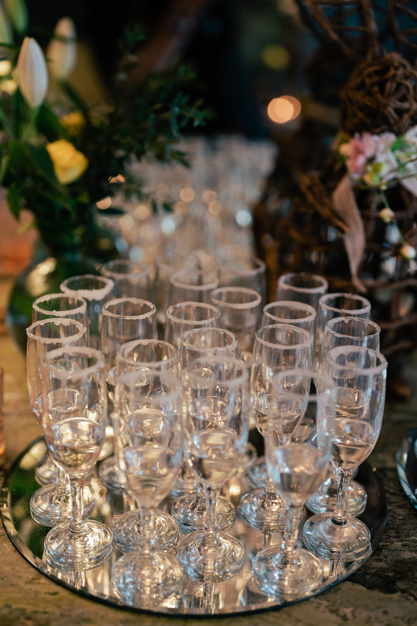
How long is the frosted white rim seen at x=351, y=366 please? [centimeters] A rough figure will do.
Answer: 5
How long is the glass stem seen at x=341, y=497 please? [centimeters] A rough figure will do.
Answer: 5
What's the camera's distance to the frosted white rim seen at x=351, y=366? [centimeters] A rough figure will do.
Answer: 74
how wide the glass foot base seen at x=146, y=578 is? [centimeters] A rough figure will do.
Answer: 6
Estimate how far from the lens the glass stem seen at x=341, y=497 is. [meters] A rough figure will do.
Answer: 0.76
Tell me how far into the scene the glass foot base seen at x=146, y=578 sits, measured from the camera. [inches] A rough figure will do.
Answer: 27
